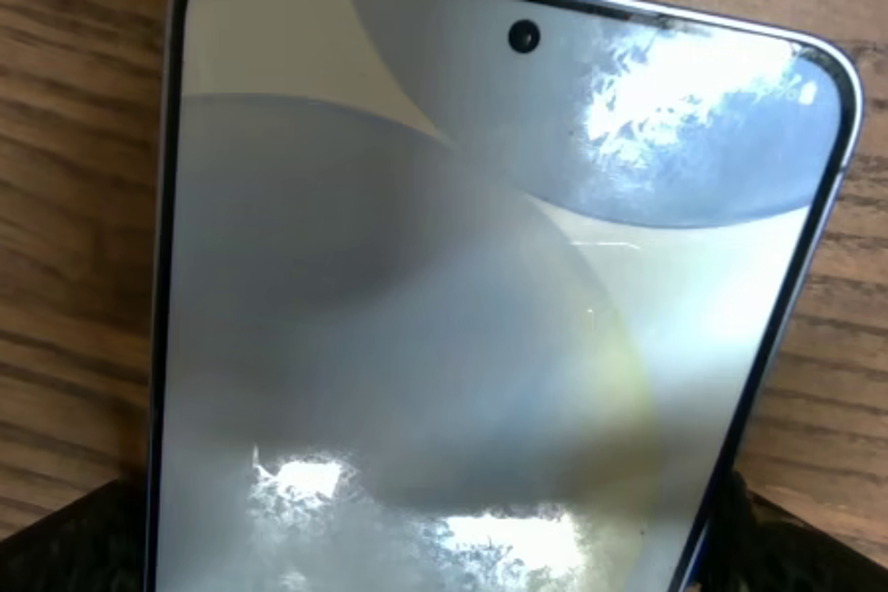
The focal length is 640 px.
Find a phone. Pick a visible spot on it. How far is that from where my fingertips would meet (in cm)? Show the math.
Where the fingertips would meet: at (429, 518), depth ≈ 9.5 cm
Phone: at (502, 168), depth ≈ 7.3 cm
Forward = object depth - fingertip depth = 7.3 - 9.5 = -2.2 cm
Right of the fingertips ≈ 0.8 cm
Down from the fingertips ≈ -4.8 cm
Distance = sqrt(forward^2 + right^2 + down^2) = sqrt((-2.2)^2 + 0.8^2 + (-4.8)^2) = 5.3 cm
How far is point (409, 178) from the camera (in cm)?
7.3
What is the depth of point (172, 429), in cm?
8.5
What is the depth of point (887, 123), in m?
0.079
